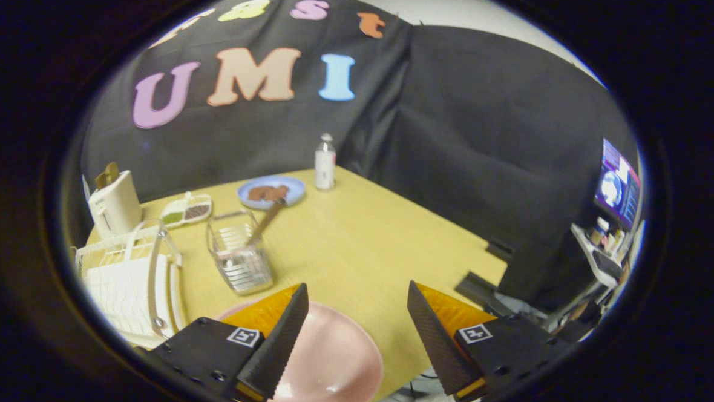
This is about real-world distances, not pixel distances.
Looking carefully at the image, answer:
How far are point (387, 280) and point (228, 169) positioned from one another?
80.2 centimetres

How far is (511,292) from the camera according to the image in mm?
735

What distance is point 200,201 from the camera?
468mm

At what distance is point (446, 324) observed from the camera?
75 mm

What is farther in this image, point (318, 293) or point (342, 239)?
point (342, 239)

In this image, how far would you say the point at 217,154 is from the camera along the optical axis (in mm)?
658

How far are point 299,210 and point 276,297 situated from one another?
43.0 centimetres

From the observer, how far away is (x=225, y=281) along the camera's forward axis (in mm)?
217

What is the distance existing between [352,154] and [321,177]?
1.502 ft

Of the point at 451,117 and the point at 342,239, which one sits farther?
the point at 451,117

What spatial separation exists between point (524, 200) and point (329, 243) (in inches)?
34.89

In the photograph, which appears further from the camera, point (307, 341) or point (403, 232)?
point (403, 232)

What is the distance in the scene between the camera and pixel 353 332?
19.1 centimetres

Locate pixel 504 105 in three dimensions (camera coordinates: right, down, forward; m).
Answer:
(0.696, -0.546, 0.635)

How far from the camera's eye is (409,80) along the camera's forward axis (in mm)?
944

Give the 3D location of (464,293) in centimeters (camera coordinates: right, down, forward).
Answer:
(18.0, 17.6, 26.1)

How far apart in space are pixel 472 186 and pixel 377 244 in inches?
28.98

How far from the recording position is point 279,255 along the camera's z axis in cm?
34.2

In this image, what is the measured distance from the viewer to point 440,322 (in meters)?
0.08

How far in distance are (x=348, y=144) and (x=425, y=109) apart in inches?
19.55

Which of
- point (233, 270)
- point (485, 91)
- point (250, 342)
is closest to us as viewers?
point (250, 342)

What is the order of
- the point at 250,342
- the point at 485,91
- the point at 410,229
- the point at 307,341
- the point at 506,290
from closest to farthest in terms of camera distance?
1. the point at 250,342
2. the point at 307,341
3. the point at 410,229
4. the point at 485,91
5. the point at 506,290

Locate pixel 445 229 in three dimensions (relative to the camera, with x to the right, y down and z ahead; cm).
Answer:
(23.2, 8.3, 48.1)
